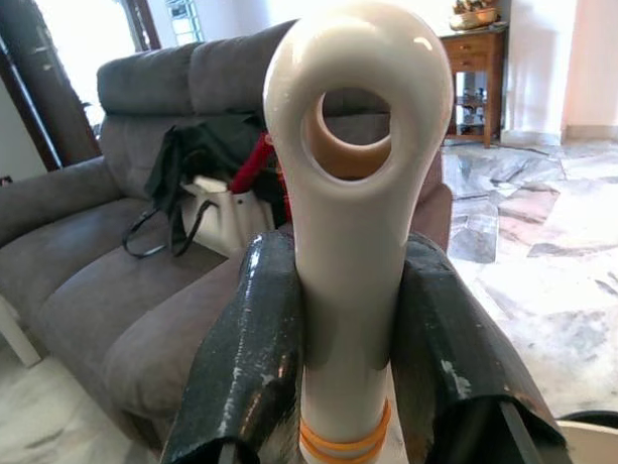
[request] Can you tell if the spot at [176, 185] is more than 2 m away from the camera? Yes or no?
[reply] no
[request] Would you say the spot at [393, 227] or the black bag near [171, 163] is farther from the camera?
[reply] the black bag near [171, 163]
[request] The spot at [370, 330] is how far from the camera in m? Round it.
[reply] 0.08 m
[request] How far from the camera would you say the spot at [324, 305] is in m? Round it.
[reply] 0.08 m
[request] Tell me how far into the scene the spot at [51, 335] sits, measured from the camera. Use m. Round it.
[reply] 0.94 m
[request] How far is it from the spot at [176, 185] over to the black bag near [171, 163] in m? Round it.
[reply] 0.05 m
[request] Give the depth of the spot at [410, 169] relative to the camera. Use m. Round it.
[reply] 0.06 m
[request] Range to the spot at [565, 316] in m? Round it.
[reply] 1.20 m
